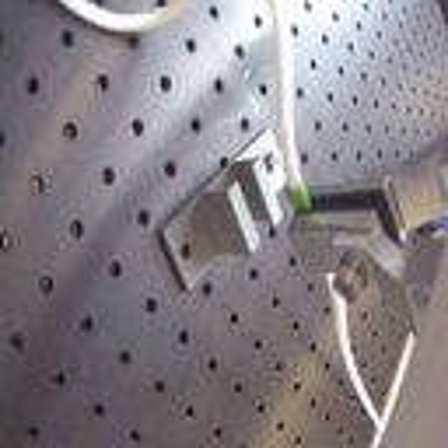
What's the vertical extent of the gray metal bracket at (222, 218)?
~2.9 centimeters
